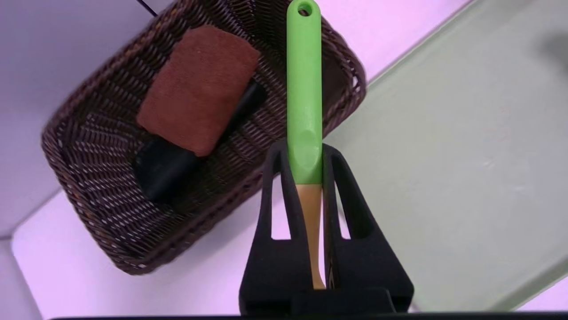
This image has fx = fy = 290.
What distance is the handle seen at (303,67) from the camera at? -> 122 millimetres
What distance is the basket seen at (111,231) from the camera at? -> 281 millimetres
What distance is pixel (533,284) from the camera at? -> 280 millimetres
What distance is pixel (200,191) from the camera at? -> 363 millimetres
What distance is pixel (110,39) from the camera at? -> 283 millimetres
